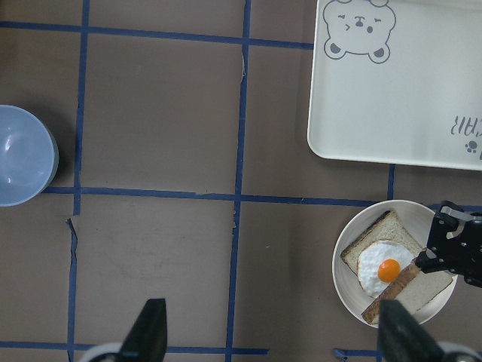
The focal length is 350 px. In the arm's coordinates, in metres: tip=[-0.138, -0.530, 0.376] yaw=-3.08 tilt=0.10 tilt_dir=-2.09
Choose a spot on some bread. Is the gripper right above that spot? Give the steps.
Bread: at (414, 288)
Going straight down, the gripper lands at: (237, 214)
Offset right in the picture ≈ 0.216 m
Offset up in the picture ≈ -0.083 m
Picture right, in the arm's axes = (cos(yaw), sin(yaw)) = (cos(-3.08), sin(-3.08)) = (-0.998, -0.062)
Picture up, in the arm's axes = (-sin(yaw), cos(yaw)) = (0.062, -0.998)
Move = offset right × picture right + offset up × picture up = 0.216 × (-0.998, -0.062) + (-0.083) × (0.062, -0.998) = (-0.221, 0.069) m
New position = tip + move = (-0.138, -0.530) + (-0.221, 0.069) = (-0.359, -0.461) m
Length of the move = √((-0.221)² + 0.069²) = 0.232 m
Lined up (within 0.02 m)? 0.232 ≥ 0.02, so no
